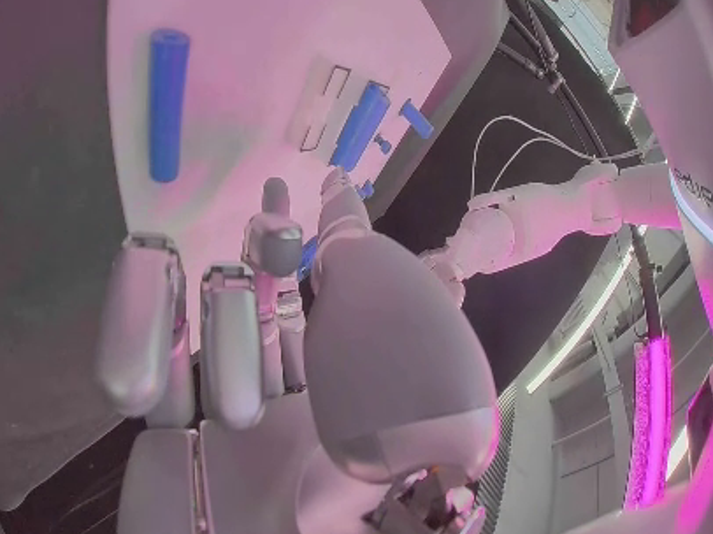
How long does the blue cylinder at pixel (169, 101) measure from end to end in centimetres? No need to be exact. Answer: 5 cm
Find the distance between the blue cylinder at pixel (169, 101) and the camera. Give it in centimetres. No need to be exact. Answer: 7 cm
